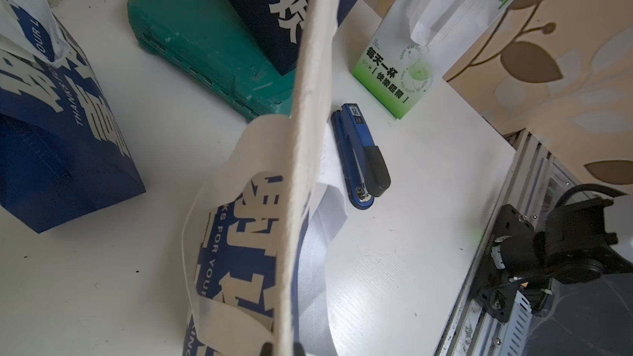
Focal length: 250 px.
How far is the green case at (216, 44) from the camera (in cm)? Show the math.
Real size: about 10.1 cm
Endpoints: (194, 77), (237, 15)
Apparent size = sqrt((237 - 194)^2 + (77 - 15)^2) = 75 px
Depth = focal length * real size / apparent size = 250 * 10.1 / 75 = 33.7 cm
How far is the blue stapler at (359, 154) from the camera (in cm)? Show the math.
Real size: about 5.8 cm
Endpoints: (341, 160), (379, 149)
Apparent size = sqrt((379 - 341)^2 + (160 - 149)^2) = 40 px
Depth = focal length * real size / apparent size = 250 * 5.8 / 40 = 36.2 cm
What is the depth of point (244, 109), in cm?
34.8
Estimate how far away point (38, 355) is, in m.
0.246
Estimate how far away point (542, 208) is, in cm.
50.1
